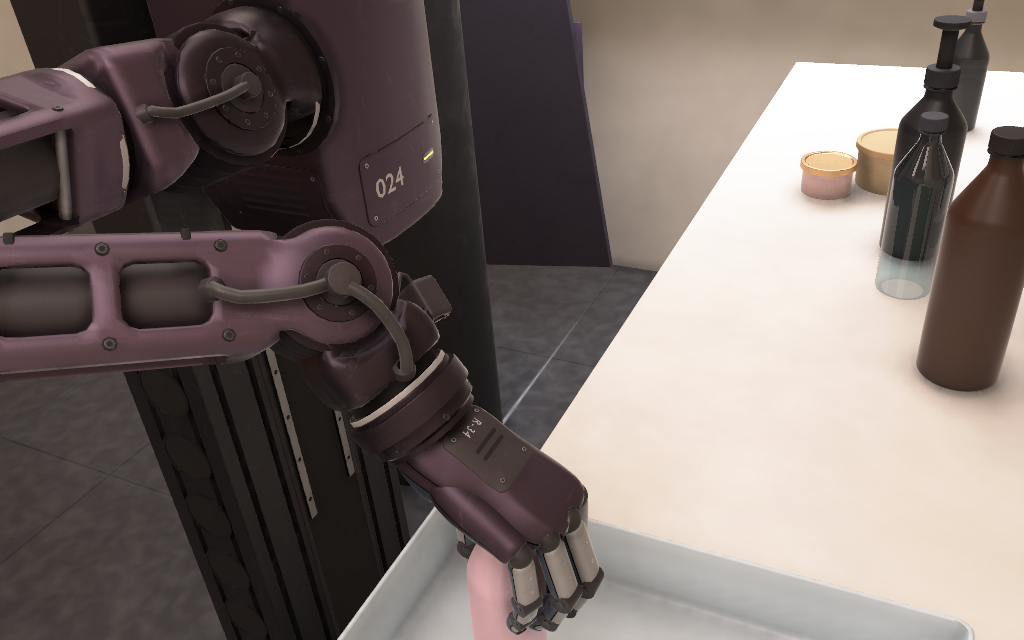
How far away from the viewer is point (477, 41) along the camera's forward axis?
215.0 cm

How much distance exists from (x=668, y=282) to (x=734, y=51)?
1442 millimetres

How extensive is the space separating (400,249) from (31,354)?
4.196 feet

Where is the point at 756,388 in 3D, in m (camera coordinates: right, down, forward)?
(0.236, 0.066, 0.824)

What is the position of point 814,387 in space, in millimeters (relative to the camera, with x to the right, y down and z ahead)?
(290, 65, 819)

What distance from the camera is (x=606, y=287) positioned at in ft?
8.57

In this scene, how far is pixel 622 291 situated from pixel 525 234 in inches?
15.22

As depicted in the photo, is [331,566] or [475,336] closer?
[331,566]

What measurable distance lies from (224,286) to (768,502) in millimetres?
495

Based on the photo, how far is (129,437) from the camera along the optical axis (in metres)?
2.15

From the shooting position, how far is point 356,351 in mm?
399

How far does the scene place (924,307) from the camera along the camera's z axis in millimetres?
923

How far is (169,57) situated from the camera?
523 millimetres

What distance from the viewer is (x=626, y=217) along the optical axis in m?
2.62

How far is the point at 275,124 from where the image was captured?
22.52 inches

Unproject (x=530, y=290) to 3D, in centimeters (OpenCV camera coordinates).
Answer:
(5.7, -9.1, 263.1)

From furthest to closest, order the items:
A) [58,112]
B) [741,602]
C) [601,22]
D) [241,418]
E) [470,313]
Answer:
1. [601,22]
2. [470,313]
3. [241,418]
4. [741,602]
5. [58,112]

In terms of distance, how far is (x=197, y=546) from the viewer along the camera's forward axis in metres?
0.97

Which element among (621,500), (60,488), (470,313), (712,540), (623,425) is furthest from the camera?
(60,488)

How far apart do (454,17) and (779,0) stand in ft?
3.33

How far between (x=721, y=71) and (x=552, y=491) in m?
2.06

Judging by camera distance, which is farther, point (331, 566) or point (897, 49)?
point (897, 49)

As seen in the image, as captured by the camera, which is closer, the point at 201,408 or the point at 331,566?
the point at 201,408
